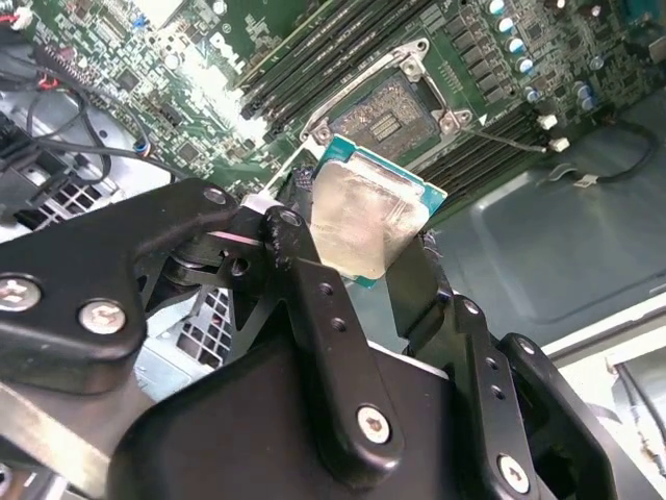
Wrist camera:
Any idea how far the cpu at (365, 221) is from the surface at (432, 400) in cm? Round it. 8 cm.
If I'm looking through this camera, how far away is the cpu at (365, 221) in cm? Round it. 15 cm.
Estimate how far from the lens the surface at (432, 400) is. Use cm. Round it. 8 cm.
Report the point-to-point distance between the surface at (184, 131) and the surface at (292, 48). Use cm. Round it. 10 cm.
